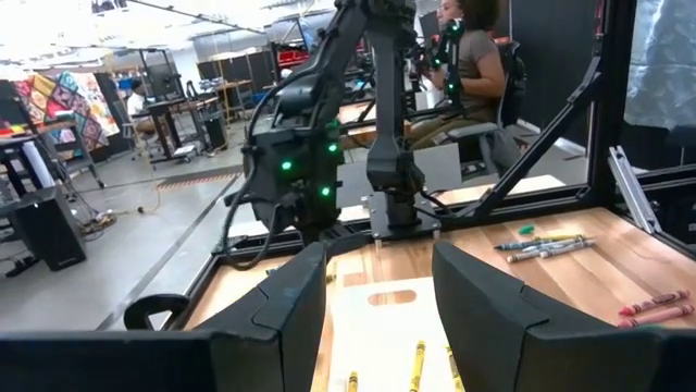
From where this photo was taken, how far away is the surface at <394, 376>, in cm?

38.8 centimeters.

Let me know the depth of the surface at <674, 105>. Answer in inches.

Roughly 79.8 inches from the viewpoint.

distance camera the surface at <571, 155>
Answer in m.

Maybe 2.972 meters.

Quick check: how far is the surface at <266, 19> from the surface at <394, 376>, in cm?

Somewhere around 529.2 centimeters.

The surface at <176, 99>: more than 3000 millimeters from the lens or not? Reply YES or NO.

YES

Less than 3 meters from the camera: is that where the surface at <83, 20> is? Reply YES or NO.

NO

